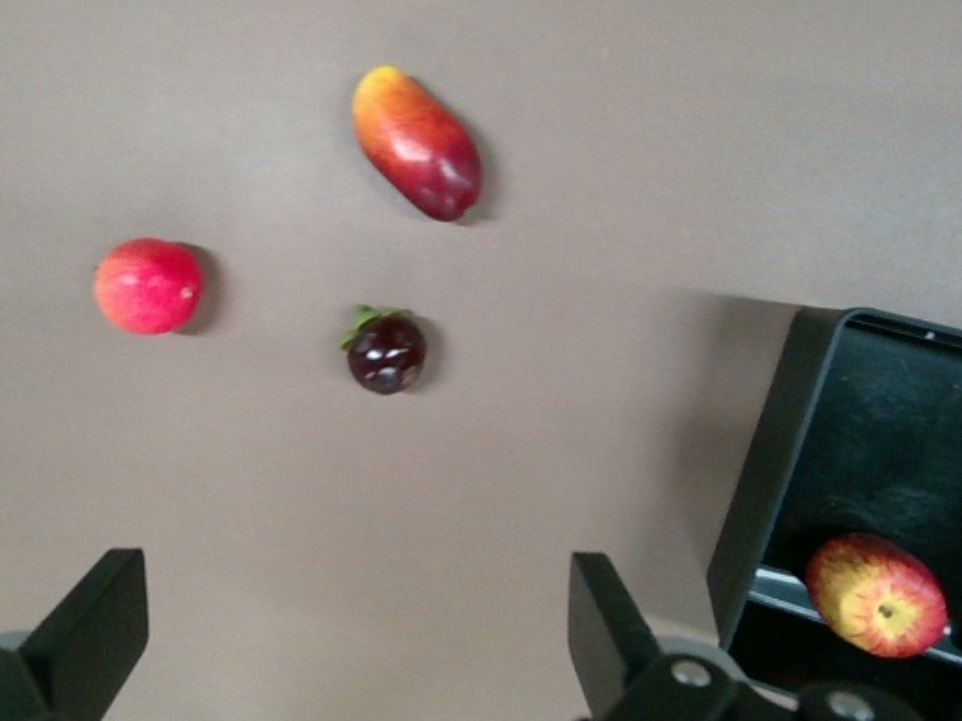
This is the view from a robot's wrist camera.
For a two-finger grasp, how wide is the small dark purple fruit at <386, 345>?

~6.1 cm.

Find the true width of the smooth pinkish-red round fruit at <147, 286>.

~8.0 cm.

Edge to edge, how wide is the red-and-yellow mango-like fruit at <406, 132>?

~6.3 cm.

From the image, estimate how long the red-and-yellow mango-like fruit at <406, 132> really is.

~11.7 cm.

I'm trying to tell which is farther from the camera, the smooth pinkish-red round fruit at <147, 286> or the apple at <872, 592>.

The smooth pinkish-red round fruit.

